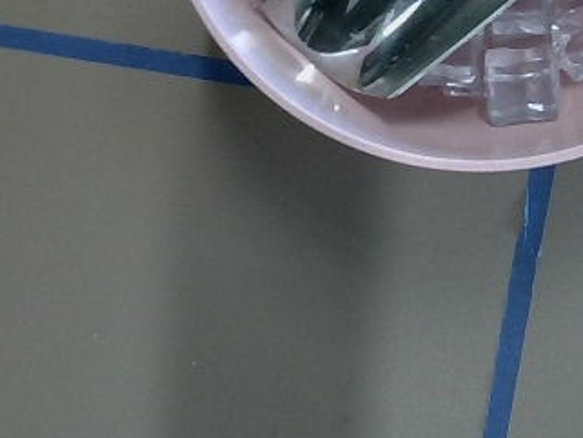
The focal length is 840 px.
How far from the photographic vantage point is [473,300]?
1.152ft

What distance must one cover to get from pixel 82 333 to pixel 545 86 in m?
0.23

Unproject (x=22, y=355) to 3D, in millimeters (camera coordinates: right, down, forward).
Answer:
(-121, 61, 392)

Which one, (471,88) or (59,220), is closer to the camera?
(471,88)

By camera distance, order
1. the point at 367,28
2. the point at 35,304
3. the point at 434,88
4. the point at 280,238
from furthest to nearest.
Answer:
the point at 35,304 > the point at 280,238 > the point at 434,88 > the point at 367,28

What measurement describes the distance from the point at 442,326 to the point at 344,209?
0.06 meters

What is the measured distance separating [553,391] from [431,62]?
15.8 cm

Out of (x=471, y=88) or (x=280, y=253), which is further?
(x=280, y=253)

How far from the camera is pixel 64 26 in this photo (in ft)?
1.21

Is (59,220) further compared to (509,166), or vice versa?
(59,220)

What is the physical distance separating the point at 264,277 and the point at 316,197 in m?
0.04

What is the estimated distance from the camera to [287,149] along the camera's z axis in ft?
1.17

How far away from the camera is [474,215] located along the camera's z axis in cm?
34.6

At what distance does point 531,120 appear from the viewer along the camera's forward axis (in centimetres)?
28.7

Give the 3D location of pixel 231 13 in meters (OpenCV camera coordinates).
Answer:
(-0.020, -0.067, 0.271)

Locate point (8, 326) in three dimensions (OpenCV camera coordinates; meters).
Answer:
(-0.127, 0.048, 0.391)

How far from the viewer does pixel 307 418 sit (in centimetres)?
37.1

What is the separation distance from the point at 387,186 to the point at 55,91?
0.15 metres

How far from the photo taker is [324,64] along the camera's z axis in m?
0.29

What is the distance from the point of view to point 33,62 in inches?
14.70

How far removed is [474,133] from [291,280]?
0.12 m

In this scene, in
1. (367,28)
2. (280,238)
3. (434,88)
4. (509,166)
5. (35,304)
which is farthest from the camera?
(35,304)

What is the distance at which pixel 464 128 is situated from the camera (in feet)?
0.95
